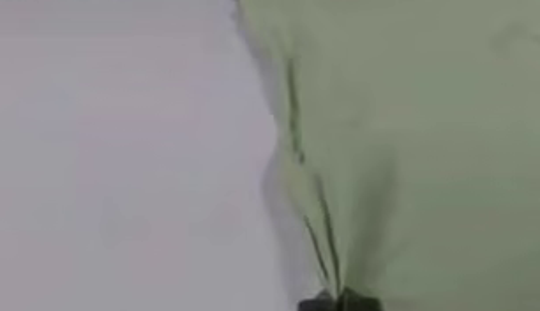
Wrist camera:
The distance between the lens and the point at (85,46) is 18.2 inches.
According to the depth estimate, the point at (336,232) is 10.5 inches from the camera.
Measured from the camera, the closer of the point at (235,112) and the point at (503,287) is the point at (503,287).
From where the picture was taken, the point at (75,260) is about 10.6 inches away.
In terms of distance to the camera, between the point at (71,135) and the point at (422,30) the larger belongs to the point at (422,30).
